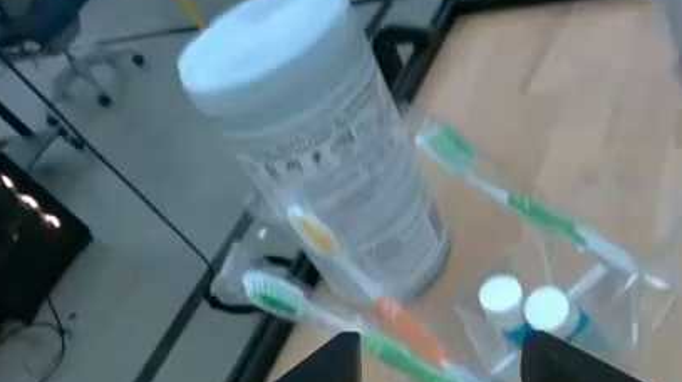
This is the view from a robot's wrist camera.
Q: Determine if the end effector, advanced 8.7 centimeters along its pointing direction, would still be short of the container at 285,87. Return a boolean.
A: true
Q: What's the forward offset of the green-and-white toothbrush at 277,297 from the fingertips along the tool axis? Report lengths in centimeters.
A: roughly 13.1 centimeters
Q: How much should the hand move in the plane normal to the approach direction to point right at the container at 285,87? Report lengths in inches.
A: left by 2.5 inches, up by 1.6 inches
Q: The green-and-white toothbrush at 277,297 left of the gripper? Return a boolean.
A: true
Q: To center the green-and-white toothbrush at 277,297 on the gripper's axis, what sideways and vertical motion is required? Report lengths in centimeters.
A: left by 6.2 centimeters, down by 4.8 centimeters
